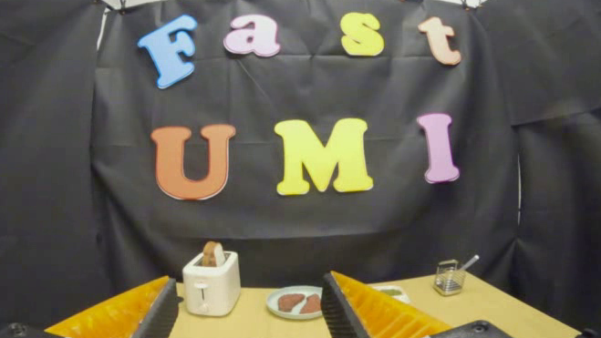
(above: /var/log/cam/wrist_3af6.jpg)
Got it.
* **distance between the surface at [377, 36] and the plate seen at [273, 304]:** 1218 millimetres
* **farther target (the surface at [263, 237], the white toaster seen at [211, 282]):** the surface at [263, 237]
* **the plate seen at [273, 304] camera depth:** 796 millimetres
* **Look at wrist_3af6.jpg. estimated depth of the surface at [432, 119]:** 1065 millimetres
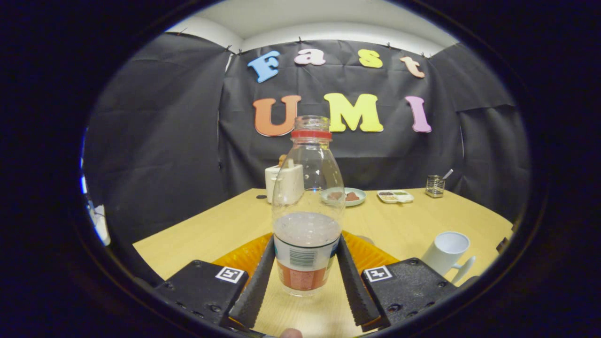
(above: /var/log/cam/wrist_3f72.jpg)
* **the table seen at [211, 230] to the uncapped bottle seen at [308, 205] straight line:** 391 millimetres
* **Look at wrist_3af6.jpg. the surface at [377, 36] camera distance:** 1104 millimetres
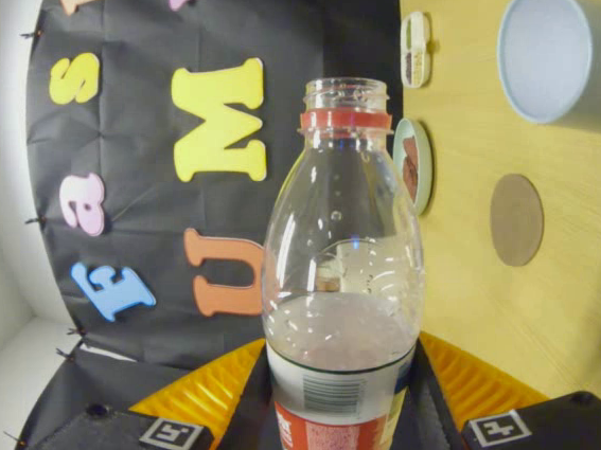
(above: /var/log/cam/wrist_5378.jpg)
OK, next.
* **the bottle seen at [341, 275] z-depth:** 102 millimetres
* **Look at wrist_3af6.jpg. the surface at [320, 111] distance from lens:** 1070 millimetres
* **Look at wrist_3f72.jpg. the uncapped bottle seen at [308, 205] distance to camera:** 100 millimetres
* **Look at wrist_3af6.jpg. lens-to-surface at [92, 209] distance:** 904 millimetres
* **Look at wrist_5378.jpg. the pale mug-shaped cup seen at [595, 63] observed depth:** 81 millimetres
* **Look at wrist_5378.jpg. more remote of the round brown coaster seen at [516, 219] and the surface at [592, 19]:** the round brown coaster seen at [516, 219]
